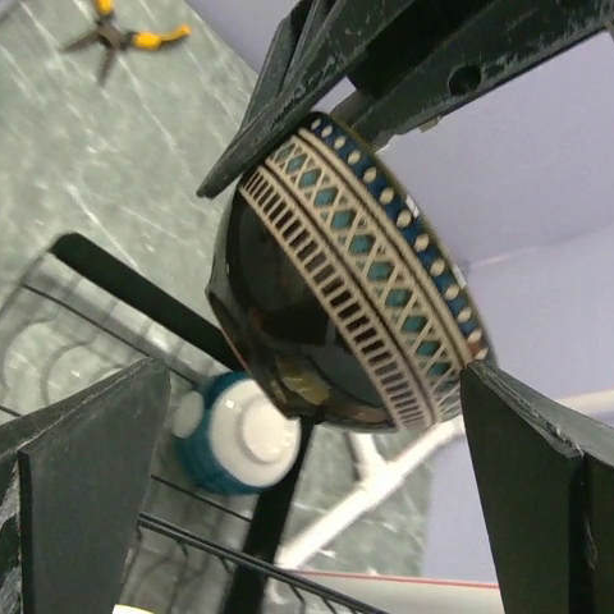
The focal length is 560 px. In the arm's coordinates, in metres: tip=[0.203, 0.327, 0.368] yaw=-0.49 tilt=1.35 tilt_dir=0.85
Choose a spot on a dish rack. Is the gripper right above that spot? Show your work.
Dish rack: at (74, 326)
Spot straight below the gripper: (300, 377)
Error right in the image ≈ 0.058 m (as if seen from straight overhead; perspective puts the point's pixel left of the landing spot)
Error up in the image ≈ 0.117 m
Image right, in the arm's axes = (cos(yaw), sin(yaw)) = (cos(-0.49), sin(-0.49)) = (0.882, -0.471)
Image up, in the arm's axes = (-sin(yaw), cos(yaw)) = (0.471, 0.882)
Move = error right × image right + error up × image up = 0.058 × (0.882, -0.471) + 0.117 × (0.471, 0.882) = (0.106, 0.076) m
Target = tip + move = (0.203, 0.327) + (0.106, 0.076) = (0.309, 0.403) m
Length of the move = √(0.106² + 0.076²) = 0.130 m
Lined up (within 0.02 m)? 0.130 ≥ 0.02, so no
